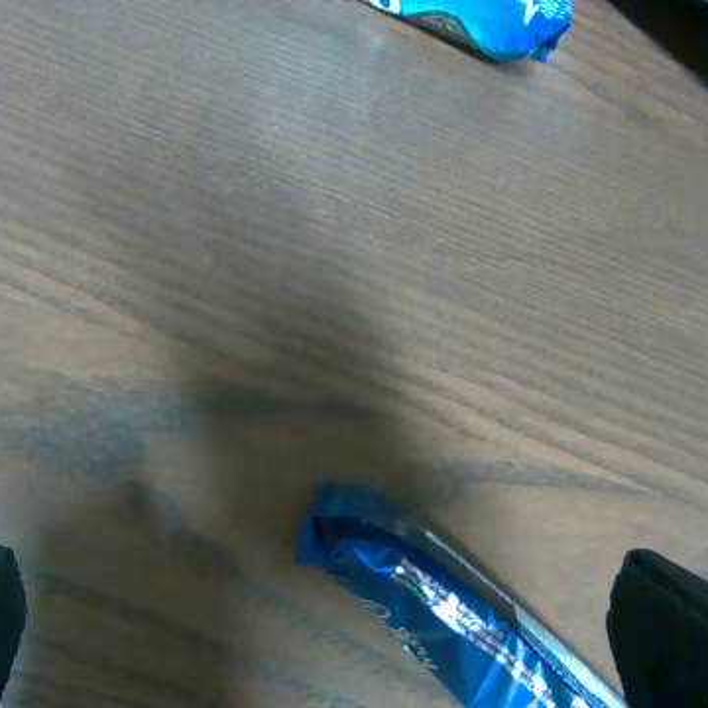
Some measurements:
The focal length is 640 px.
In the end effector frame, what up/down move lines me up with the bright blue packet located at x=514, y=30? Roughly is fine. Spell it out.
up eight centimetres
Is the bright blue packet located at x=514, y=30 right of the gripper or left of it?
right
